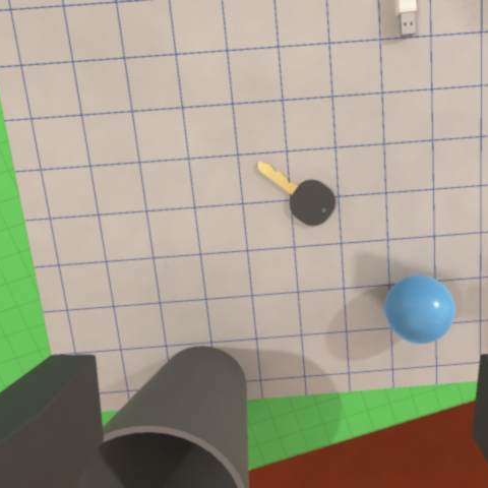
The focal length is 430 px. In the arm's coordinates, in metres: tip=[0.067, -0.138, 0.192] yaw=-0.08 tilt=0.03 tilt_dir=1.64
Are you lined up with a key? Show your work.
Key: at (304, 197)
Spot straight below the gripper: (292, 242)
Offset right in the image: about 0.008 m
Offset up in the image: about 0.031 m
Image right, in the arm's axes = (cos(yaw), sin(yaw)) = (cos(-0.08), sin(-0.08)) = (0.997, -0.080)
Image up, in the arm's axes = (-sin(yaw), cos(yaw)) = (0.080, 0.997)
Move = offset right * image right + offset up * image up = 0.008 * (0.997, -0.080) + 0.031 * (0.080, 0.997) = (0.010, 0.030) m
Goal = tip + move = (0.067, -0.138) + (0.010, 0.030) = (0.077, -0.108) m
Distance to move = sqrt(0.010^2 + 0.030^2) = 0.032 m
Lined up (within 0.02 m)? 0.032 >= 0.02, so no
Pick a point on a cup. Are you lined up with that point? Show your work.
Cup: at (184, 409)
Spot straight below the gripper: (292, 242)
Offset right in the image: about -0.050 m
Offset up in the image: about -0.063 m
Image right, in the arm's axes = (cos(yaw), sin(yaw)) = (cos(-0.08), sin(-0.08)) = (0.997, -0.080)
Image up, in the arm's axes = (-sin(yaw), cos(yaw)) = (0.080, 0.997)
Move = offset right * image right + offset up * image up = -0.050 * (0.997, -0.080) + (-0.063) * (0.080, 0.997) = (-0.055, -0.059) m
Goal = tip + move = (0.067, -0.138) + (-0.055, -0.059) = (0.012, -0.197) m
Distance to move = sqrt((-0.055)^2 + (-0.059)^2) = 0.081 m
Lined up (within 0.02 m)? 0.081 >= 0.02, so no
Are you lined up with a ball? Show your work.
Ball: at (419, 309)
Spot straight below the gripper: (292, 242)
Offset right in the image: about 0.075 m
Offset up in the image: about -0.031 m
Image right, in the arm's axes = (cos(yaw), sin(yaw)) = (cos(-0.08), sin(-0.08)) = (0.997, -0.080)
Image up, in the arm's axes = (-sin(yaw), cos(yaw)) = (0.080, 0.997)
Move = offset right * image right + offset up * image up = 0.075 * (0.997, -0.080) + (-0.031) * (0.080, 0.997) = (0.072, -0.037) m
Goal = tip + move = (0.067, -0.138) + (0.072, -0.037) = (0.139, -0.175) m
Distance to move = sqrt(0.072^2 + (-0.037)^2) = 0.081 m
Lined up (within 0.02 m)? 0.081 >= 0.02, so no
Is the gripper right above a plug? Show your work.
Plug: at (406, 16)
Spot straight below the gripper: (292, 242)
Offset right in the image: about 0.065 m
Offset up in the image: about 0.137 m
Image right, in the arm's axes = (cos(yaw), sin(yaw)) = (cos(-0.08), sin(-0.08)) = (0.997, -0.080)
Image up, in the arm's axes = (-sin(yaw), cos(yaw)) = (0.080, 0.997)
Move = offset right * image right + offset up * image up = 0.065 * (0.997, -0.080) + 0.137 * (0.080, 0.997) = (0.076, 0.131) m
Goal = tip + move = (0.067, -0.138) + (0.076, 0.131) = (0.143, -0.007) m
Distance to move = sqrt(0.076^2 + 0.131^2) = 0.151 m
Lined up (within 0.02 m)? 0.151 >= 0.02, so no
